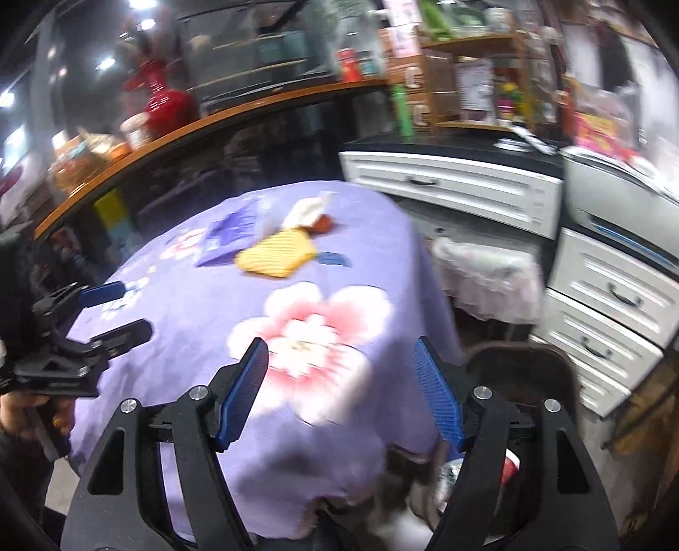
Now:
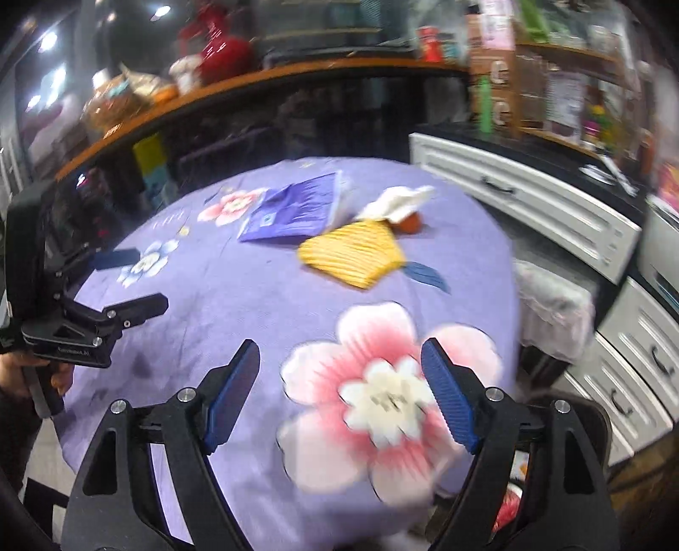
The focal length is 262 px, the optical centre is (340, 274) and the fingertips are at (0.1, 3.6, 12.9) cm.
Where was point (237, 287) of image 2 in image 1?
[196, 298]
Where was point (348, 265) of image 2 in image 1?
[272, 262]
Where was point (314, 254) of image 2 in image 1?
[247, 260]
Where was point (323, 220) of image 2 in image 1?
[253, 235]
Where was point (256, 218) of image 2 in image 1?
[206, 246]
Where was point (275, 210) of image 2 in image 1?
[218, 237]
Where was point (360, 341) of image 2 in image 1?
[281, 311]
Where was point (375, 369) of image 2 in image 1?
[292, 327]
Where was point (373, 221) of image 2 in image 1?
[291, 228]
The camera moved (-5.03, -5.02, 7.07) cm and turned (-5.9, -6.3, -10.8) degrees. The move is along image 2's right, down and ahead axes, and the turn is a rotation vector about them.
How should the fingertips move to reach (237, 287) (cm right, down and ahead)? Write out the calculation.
In image 1: (196, 298)
Lens distortion: large, but it mostly cancels out here
Without the rotation = (196, 298) rotated by (5.9, 6.3, 10.8) degrees = (232, 247)
Disparity in y = 247 - 287 = -40 px
Pixels from centre = 247 - 274 = -27 px
Depth = (focal length × move down - pixels from centre × move ahead) / disparity = (262 × (-5.02) - (-27) × 7.07) / (-40) = (-1315.24 - (-190.89)) / (-40) = -1124.35 / (-40) = 28.1 cm
Right of the camera ≈ -11.8 cm
Down from the camera ≈ 1.5 cm
From the fingertips = (right, down, depth) - fingertips = (-11.8, 1.5, 28.1) - (0.1, 3.6, 12.9) = (-11.9, -2.1, 15.2) cm
If I closed now, would that point be between the fingertips? no
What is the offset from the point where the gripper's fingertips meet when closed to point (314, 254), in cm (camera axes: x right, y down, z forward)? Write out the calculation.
In image 1: (247, 260)
Lens distortion: small
Without the rotation = (247, 260) rotated by (5.9, 6.3, 10.8) degrees = (284, 219)
Disparity in y = 219 - 254 = -35 px
Pixels from centre = 219 - 274 = -55 px
Depth = (focal length × move down - pixels from centre × move ahead) / disparity = (262 × (-5.02) - (-55) × 7.07) / (-35) = (-1315.24 - (-388.85)) / (-35) = -926.39 / (-35) = 26.5 cm
Right of the camera = (x - centre x) × depth / focal length = (314 - 340) × 26.5 / 262 = -2.6 cm
Down from the camera = (y - centre y) × depth / focal length = (254 - 274) × 26.5 / 262 = -2.0 cm
From the fingertips = (right, down, depth) - fingertips = (-2.6, -2.0, 26.5) - (0.1, 3.6, 12.9) = (-2.7, -5.6, 13.6) cm
If I closed now, would that point be between the fingertips? no
